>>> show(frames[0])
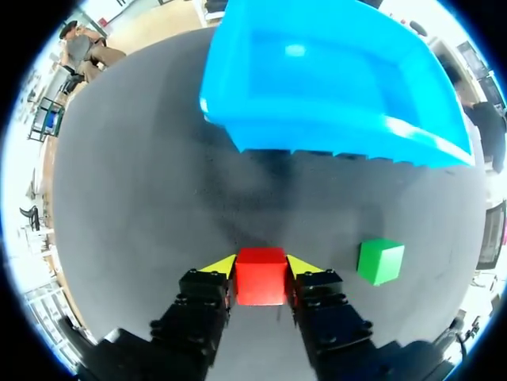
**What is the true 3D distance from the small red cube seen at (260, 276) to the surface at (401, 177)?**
6.1 inches

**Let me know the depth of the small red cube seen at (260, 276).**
3.4 inches

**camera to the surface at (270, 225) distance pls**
4.7 inches

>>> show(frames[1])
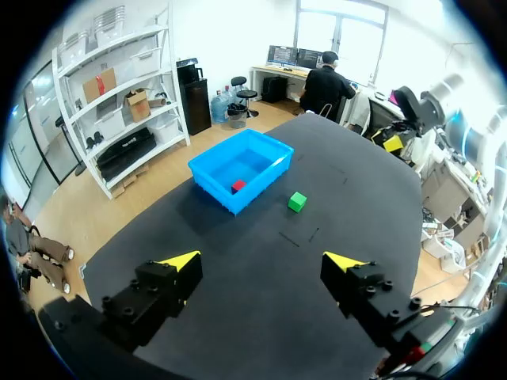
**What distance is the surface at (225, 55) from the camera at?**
66.1 inches

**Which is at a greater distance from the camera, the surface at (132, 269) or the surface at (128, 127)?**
The surface at (128, 127)

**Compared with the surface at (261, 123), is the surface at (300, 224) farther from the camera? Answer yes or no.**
No

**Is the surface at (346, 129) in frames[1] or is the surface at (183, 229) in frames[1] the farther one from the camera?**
The surface at (346, 129) in frames[1]

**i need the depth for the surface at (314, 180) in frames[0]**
4.7 inches

